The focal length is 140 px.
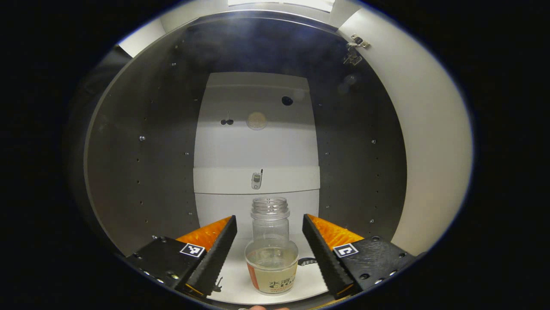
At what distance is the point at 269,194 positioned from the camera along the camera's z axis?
12.57 inches

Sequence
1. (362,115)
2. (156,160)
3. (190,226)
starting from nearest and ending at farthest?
(156,160) < (362,115) < (190,226)

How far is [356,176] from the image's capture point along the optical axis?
0.714 feet

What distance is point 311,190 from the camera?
34.2cm

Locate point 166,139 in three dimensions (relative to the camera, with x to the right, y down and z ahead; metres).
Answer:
(-0.186, -0.033, 0.184)

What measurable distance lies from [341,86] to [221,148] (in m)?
0.32

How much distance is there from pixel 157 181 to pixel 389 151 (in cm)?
35.0

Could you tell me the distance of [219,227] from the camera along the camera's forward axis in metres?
0.11

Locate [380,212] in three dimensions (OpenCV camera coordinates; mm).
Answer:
(165, 99, 147)

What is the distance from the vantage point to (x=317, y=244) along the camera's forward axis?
0.09 m

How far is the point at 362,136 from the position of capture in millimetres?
202

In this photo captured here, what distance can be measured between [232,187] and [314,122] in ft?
0.97

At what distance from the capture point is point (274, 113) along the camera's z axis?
1.170ft

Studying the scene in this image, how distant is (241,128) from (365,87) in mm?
295

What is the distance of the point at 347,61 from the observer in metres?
0.19

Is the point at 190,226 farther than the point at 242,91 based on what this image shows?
No

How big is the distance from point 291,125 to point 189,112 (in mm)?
263

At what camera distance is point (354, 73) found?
0.19m

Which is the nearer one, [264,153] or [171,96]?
[171,96]

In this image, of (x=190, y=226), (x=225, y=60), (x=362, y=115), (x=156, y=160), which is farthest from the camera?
(x=225, y=60)

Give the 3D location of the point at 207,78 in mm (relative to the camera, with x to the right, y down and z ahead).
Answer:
(-207, -273, 328)

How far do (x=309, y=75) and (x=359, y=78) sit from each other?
0.26 metres

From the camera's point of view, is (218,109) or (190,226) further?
(218,109)
